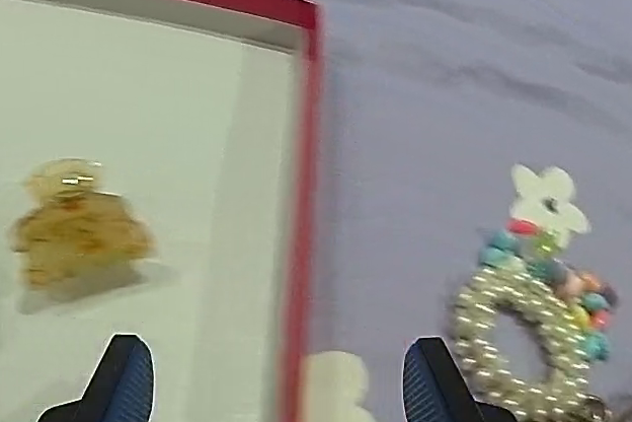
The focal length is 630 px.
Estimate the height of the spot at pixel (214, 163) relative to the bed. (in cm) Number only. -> 0.0
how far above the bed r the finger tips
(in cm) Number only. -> 6.3
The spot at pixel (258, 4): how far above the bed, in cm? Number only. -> 1.8
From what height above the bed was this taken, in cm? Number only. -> 18.7
